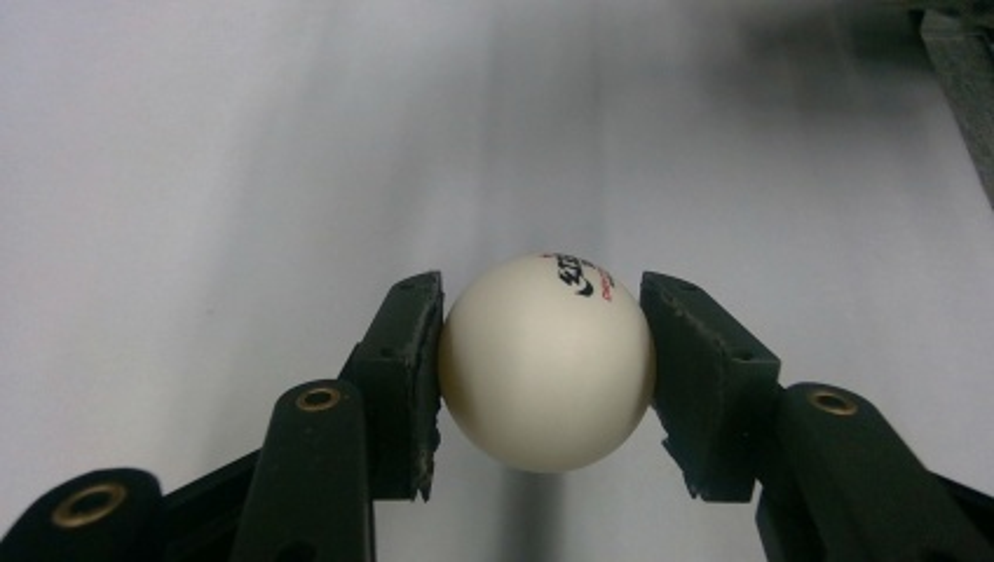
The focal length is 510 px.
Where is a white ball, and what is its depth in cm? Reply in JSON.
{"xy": [547, 357], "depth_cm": 6.8}
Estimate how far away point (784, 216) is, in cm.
17.1
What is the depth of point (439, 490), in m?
0.140
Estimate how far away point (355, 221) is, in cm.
17.5
